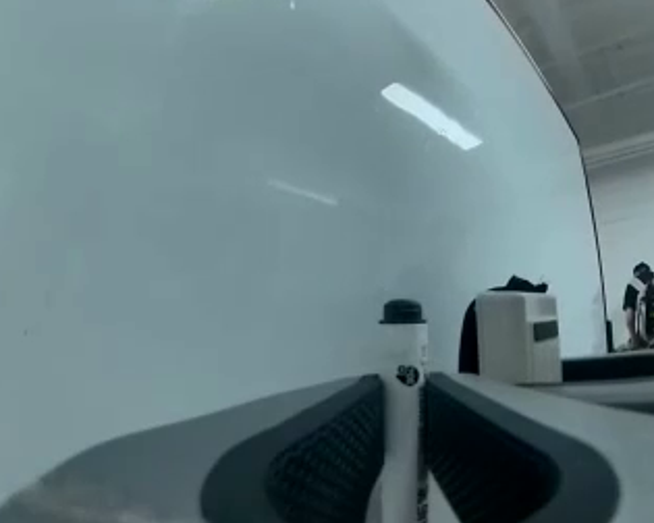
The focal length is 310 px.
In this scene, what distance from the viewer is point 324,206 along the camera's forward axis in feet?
0.524

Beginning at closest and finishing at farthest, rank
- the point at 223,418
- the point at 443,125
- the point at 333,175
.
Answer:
the point at 223,418, the point at 333,175, the point at 443,125

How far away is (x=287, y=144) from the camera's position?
0.149 m

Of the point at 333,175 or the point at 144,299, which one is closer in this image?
the point at 144,299

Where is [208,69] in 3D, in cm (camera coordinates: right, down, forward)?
(-5.8, -8.5, 12.6)

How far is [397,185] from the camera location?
192 millimetres

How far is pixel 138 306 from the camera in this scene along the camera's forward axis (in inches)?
4.39

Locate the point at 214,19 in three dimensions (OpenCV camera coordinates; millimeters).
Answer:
(-61, -116, 127)

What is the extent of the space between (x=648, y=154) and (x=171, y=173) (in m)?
3.718

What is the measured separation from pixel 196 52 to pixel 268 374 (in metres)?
0.148

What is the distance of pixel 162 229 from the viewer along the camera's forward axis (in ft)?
0.385

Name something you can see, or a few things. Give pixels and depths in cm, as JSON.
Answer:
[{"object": "white marker", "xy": [399, 463], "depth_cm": 10.6}]

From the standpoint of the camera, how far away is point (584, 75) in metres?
1.645

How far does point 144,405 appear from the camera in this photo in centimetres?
11.0

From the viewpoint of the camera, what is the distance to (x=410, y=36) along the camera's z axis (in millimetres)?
216

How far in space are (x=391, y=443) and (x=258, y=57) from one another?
0.599 ft

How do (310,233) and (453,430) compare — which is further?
(310,233)

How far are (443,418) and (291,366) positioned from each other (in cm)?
7.3
